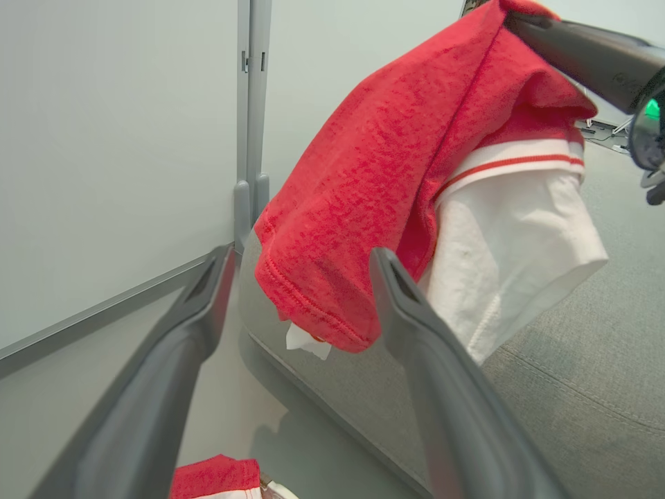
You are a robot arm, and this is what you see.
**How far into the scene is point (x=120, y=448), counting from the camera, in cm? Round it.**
5

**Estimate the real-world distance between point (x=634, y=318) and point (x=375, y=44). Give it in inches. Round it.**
35

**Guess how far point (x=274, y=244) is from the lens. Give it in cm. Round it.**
22

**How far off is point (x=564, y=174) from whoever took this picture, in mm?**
170

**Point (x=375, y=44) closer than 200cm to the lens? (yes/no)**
yes

